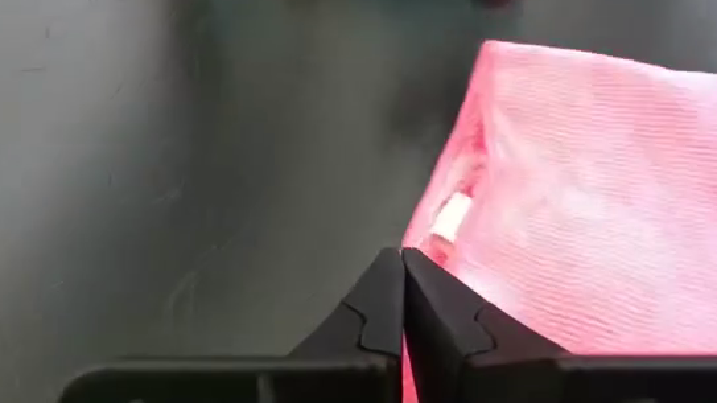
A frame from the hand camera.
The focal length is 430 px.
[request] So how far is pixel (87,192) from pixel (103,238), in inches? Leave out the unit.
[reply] 1.1
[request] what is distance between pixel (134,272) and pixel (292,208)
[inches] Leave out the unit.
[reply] 2.5
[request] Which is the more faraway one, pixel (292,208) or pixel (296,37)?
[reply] pixel (296,37)
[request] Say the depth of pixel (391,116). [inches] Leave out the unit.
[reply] 7.7
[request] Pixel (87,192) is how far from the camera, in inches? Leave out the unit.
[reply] 7.2
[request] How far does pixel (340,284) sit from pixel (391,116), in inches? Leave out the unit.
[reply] 3.3
